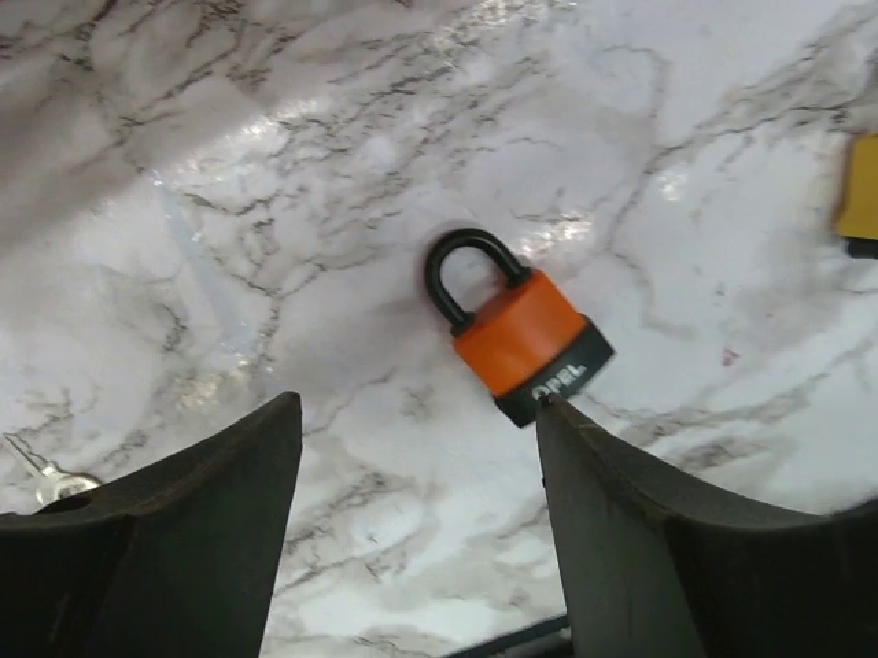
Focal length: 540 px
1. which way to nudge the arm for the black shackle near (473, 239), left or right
right
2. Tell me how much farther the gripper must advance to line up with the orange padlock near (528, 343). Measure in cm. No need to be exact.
about 4 cm
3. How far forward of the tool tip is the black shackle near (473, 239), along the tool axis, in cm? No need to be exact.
about 7 cm
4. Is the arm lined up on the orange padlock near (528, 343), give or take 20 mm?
no
